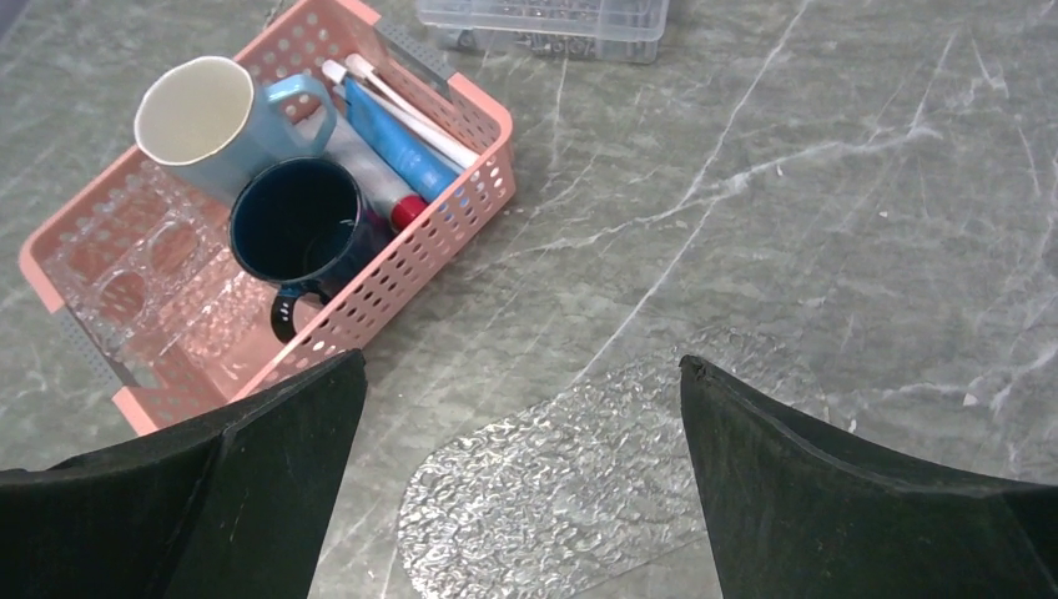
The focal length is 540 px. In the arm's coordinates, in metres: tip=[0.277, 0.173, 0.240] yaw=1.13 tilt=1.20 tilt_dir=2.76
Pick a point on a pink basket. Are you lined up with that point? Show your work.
Pink basket: at (79, 252)
Going straight down, the gripper lands at: (583, 434)
Gap right in the image ≈ -0.327 m
Gap up in the image ≈ 0.112 m
Image right, in the arm's axes = (cos(yaw), sin(yaw)) = (cos(1.13), sin(1.13)) = (0.427, 0.904)
Image up, in the arm's axes = (-sin(yaw), cos(yaw)) = (-0.904, 0.427)
Move = gap right · image right + gap up · image up = -0.327 · (0.427, 0.904) + 0.112 · (-0.904, 0.427) = (-0.241, -0.248) m
Goal = tip + move = (0.277, 0.173) + (-0.241, -0.248) = (0.036, -0.075) m
Length of the move = √((-0.241)² + (-0.248)²) = 0.346 m
Lined up (within 0.02 m)? 0.346 ≥ 0.02, so no
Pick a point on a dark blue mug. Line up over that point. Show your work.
Dark blue mug: at (310, 233)
Going straight down, the gripper lands at: (583, 434)
Gap right in the image ≈ -0.198 m
Gap up in the image ≈ 0.144 m
Image right, in the arm's axes = (cos(yaw), sin(yaw)) = (cos(1.13), sin(1.13)) = (0.427, 0.904)
Image up, in the arm's axes = (-sin(yaw), cos(yaw)) = (-0.904, 0.427)
Move = gap right · image right + gap up · image up = -0.198 · (0.427, 0.904) + 0.144 · (-0.904, 0.427) = (-0.215, -0.118) m
Goal = tip + move = (0.277, 0.173) + (-0.215, -0.118) = (0.062, 0.055) m
Length of the move = √((-0.215)² + (-0.118)²) = 0.245 m
Already lined up (within 0.02 m)? 0.245 ≥ 0.02, so no
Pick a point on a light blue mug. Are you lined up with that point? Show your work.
Light blue mug: at (215, 130)
Going straight down, the gripper lands at: (583, 434)
Gap right in the image ≈ -0.241 m
Gap up in the image ≈ 0.197 m
Image right, in the arm's axes = (cos(yaw), sin(yaw)) = (cos(1.13), sin(1.13)) = (0.427, 0.904)
Image up, in the arm's axes = (-sin(yaw), cos(yaw)) = (-0.904, 0.427)
Move = gap right · image right + gap up · image up = -0.241 · (0.427, 0.904) + 0.197 · (-0.904, 0.427) = (-0.281, -0.134) m
Goal = tip + move = (0.277, 0.173) + (-0.281, -0.134) = (-0.004, 0.039) m
Length of the move = √((-0.281)² + (-0.134)²) = 0.311 m
Lined up (within 0.02 m)? 0.311 ≥ 0.02, so no
